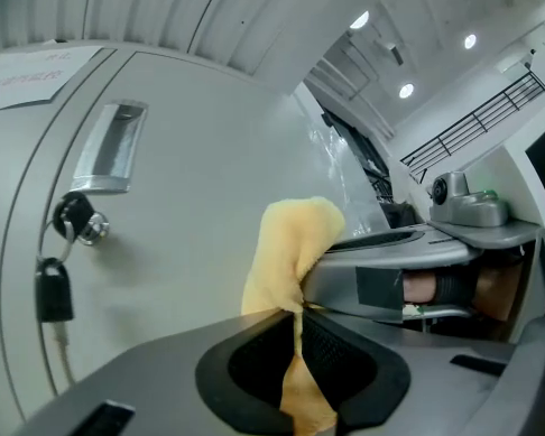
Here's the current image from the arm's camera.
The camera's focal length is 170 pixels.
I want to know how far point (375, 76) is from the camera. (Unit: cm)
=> 311.8cm.
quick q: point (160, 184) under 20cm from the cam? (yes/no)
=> Yes.
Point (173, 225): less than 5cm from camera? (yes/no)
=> No.
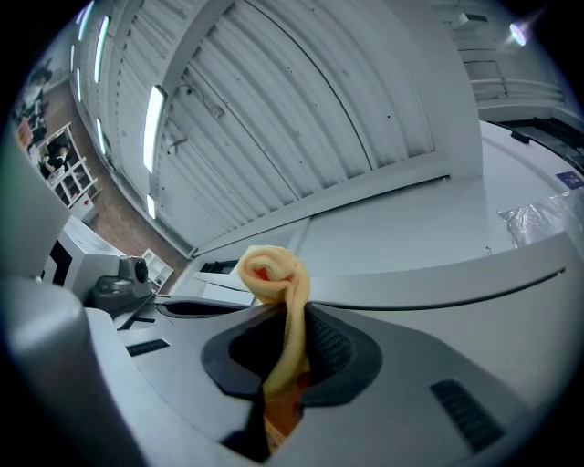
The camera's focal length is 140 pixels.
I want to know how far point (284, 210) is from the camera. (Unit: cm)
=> 147.9cm.
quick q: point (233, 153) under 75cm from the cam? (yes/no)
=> No.
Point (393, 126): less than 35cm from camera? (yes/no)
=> No.
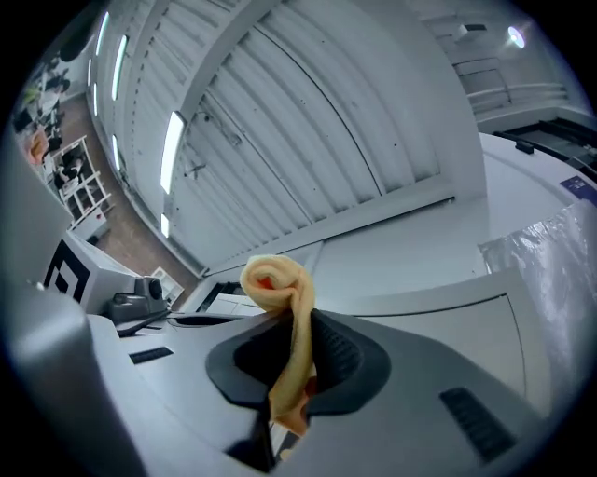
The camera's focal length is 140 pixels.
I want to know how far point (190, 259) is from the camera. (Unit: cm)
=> 398.6cm.
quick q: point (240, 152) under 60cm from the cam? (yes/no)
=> No.
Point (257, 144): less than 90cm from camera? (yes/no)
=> No.
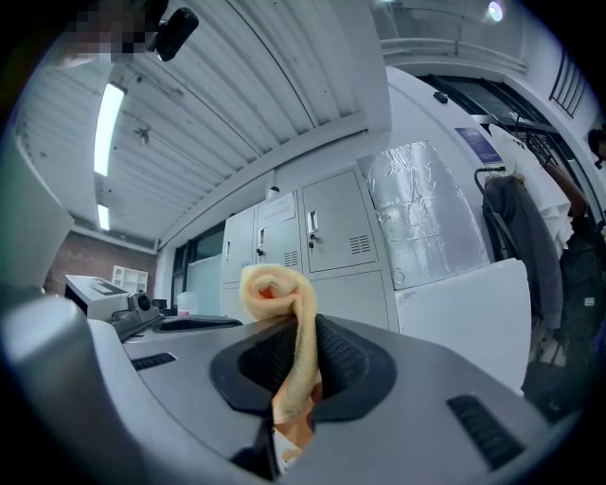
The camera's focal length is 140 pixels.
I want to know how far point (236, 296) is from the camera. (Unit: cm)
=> 72.4cm.
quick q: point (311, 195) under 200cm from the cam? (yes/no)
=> Yes.
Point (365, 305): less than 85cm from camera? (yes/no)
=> Yes.
